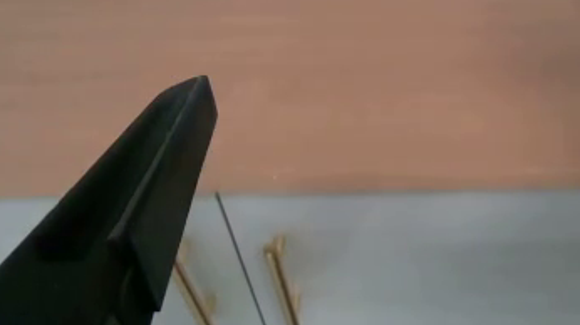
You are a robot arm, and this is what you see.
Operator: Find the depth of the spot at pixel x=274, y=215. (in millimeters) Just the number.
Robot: 415
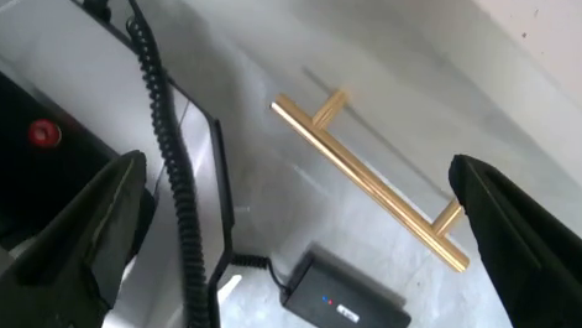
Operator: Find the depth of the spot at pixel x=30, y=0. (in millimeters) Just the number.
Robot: 397
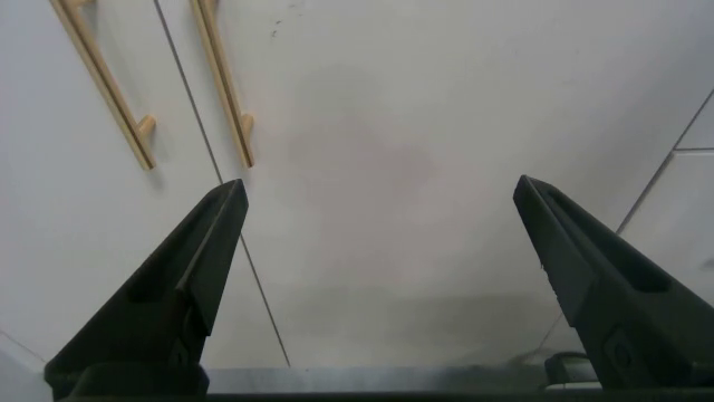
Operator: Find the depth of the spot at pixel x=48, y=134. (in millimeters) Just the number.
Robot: 280
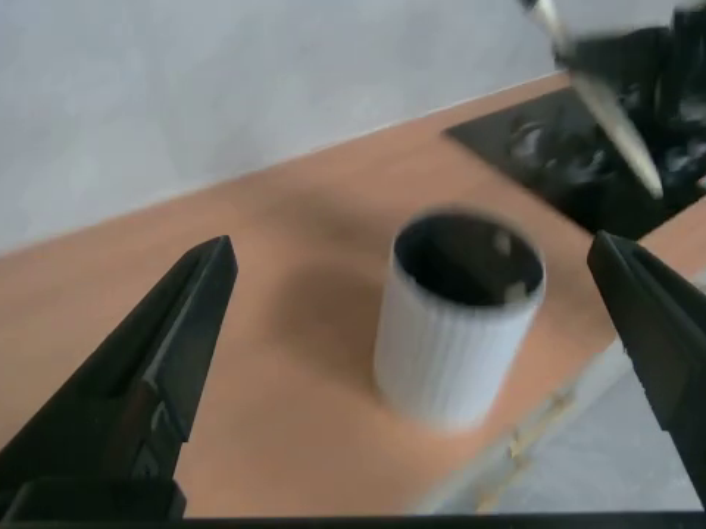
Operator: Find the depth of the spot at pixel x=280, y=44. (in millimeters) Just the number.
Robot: 756
